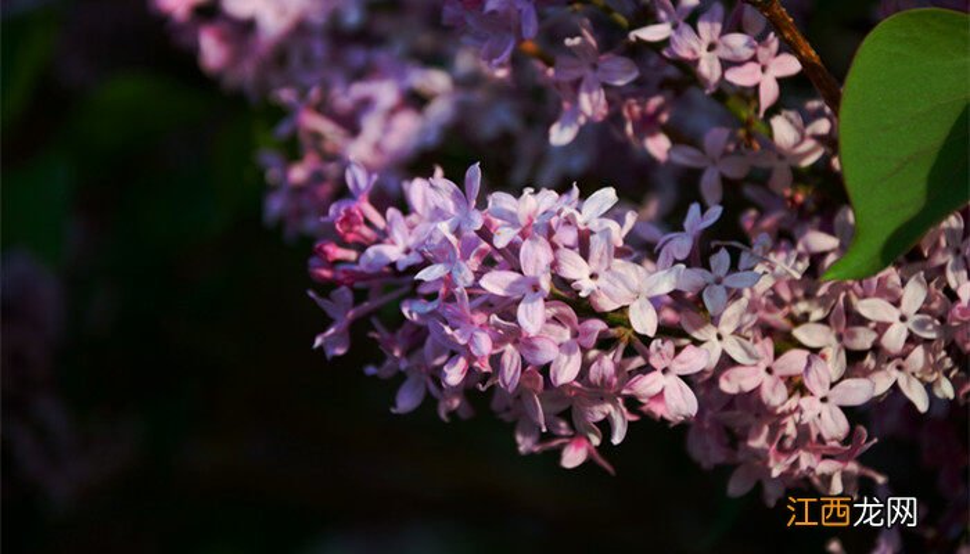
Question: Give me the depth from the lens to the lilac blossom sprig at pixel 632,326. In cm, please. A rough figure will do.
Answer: 32 cm

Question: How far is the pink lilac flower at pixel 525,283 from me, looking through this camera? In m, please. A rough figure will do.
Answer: 0.32 m

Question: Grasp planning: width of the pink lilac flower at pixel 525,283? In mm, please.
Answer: 16 mm

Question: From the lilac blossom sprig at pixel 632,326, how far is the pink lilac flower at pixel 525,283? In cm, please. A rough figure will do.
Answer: 2 cm

